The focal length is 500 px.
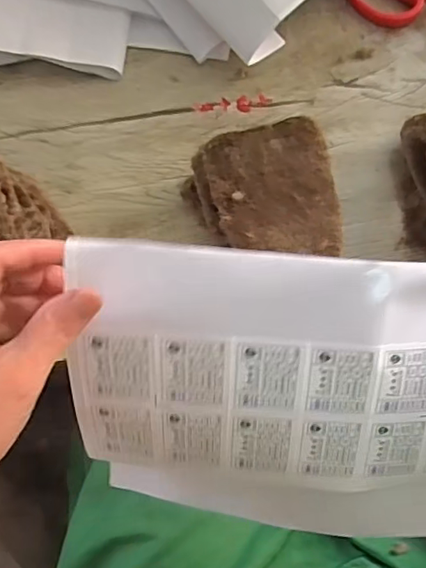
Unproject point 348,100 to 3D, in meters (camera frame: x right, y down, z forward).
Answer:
(0.129, -0.169, 0.480)

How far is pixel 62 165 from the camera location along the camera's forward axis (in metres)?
0.481

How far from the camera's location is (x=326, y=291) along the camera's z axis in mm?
252

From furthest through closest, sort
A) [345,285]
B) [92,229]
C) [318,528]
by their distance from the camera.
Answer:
[92,229] > [318,528] > [345,285]

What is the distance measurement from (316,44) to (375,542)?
17.90 inches

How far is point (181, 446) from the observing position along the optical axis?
28.9 cm

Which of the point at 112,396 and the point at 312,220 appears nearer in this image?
the point at 112,396

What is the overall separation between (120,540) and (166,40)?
0.443 meters

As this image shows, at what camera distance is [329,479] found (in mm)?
285

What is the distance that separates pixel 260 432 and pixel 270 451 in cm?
1.5

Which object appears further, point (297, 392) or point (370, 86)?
point (370, 86)

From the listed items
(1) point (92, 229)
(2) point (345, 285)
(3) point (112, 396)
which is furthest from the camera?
(1) point (92, 229)

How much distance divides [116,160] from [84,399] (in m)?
0.259

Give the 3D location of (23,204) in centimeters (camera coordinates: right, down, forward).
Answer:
(-13.6, -5.5, 40.2)

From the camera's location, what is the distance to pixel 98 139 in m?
0.488

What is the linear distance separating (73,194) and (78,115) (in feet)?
0.263

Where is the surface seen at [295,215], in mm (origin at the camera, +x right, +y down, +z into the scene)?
(66, -51, 397)

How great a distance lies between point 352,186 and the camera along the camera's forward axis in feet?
1.464

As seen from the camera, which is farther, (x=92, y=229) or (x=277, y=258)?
(x=92, y=229)

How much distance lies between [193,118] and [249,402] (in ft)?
1.006

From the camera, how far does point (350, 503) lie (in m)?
0.316

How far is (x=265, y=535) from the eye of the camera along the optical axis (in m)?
0.383

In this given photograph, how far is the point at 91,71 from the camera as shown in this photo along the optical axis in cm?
50.5
